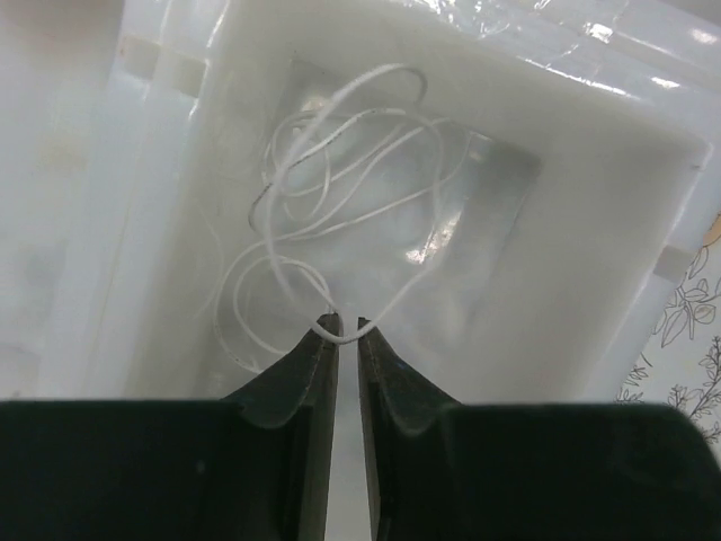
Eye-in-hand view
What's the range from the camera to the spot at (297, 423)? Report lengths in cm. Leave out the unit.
6.3
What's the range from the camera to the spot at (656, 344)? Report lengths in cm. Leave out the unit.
18.4
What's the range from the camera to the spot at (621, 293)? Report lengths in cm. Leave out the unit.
10.4
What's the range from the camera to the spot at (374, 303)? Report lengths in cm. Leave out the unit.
17.8
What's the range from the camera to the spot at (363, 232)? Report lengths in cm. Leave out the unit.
17.2
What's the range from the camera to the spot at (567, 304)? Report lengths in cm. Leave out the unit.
12.3
